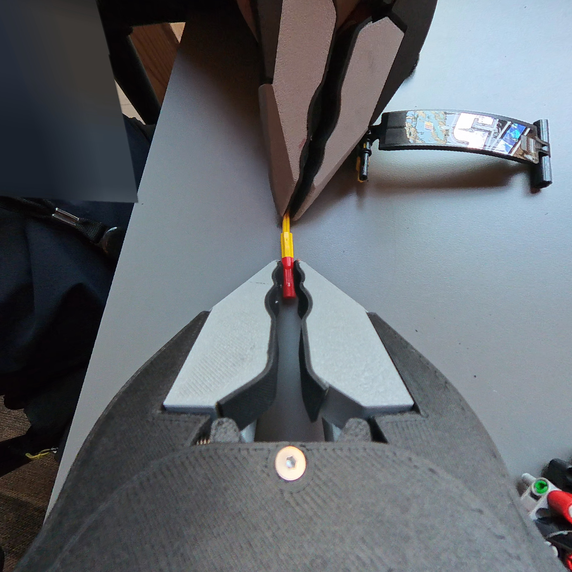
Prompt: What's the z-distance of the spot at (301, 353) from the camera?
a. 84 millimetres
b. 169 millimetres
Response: a. 84 millimetres

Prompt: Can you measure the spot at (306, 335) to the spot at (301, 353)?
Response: 6 millimetres

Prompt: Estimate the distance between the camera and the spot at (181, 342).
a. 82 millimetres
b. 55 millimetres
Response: a. 82 millimetres

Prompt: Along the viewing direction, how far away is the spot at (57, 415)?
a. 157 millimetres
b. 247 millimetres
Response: b. 247 millimetres

